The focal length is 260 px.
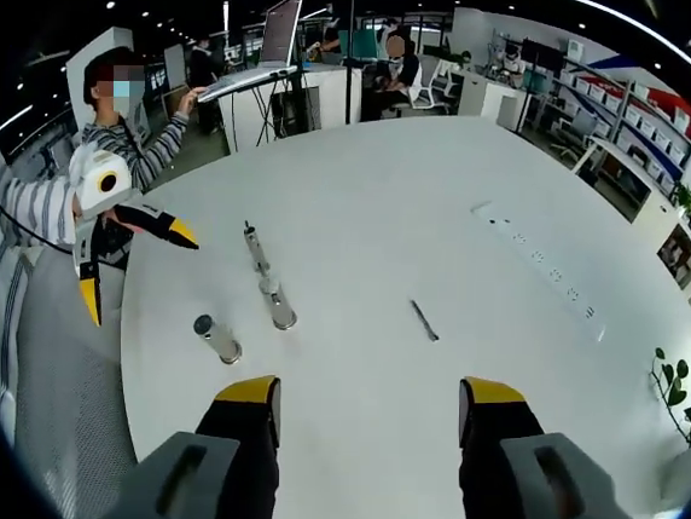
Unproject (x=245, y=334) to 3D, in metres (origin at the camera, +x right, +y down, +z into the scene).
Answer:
(-0.107, 0.079, 0.251)

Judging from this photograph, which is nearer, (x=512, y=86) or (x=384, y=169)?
(x=384, y=169)

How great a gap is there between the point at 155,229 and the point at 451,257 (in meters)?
0.385

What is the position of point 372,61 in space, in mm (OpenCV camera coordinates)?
(172, -1408, 1408)

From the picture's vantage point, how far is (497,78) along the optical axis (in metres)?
2.871

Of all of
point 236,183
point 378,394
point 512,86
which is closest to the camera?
point 378,394

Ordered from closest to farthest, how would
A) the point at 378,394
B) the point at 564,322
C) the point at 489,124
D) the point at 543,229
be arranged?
the point at 378,394
the point at 564,322
the point at 543,229
the point at 489,124

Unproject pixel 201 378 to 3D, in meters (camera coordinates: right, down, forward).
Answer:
(-0.152, 0.121, 0.215)

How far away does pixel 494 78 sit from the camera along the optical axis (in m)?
2.910

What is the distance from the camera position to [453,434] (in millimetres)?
176

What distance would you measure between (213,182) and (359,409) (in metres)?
0.496

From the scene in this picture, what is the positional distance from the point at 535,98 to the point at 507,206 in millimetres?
4938

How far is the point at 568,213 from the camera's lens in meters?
0.400

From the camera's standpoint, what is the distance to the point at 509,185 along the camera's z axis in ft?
1.483

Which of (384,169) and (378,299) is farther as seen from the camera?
(384,169)

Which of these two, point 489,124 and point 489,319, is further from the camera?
point 489,124

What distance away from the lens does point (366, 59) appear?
1.414 m

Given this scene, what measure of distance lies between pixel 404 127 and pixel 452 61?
4089 millimetres

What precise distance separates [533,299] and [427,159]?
14.47 inches

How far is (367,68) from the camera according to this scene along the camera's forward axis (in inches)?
78.13

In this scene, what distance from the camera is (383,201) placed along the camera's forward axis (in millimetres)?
398

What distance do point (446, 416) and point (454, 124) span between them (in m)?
0.835

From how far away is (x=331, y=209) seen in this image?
385 mm
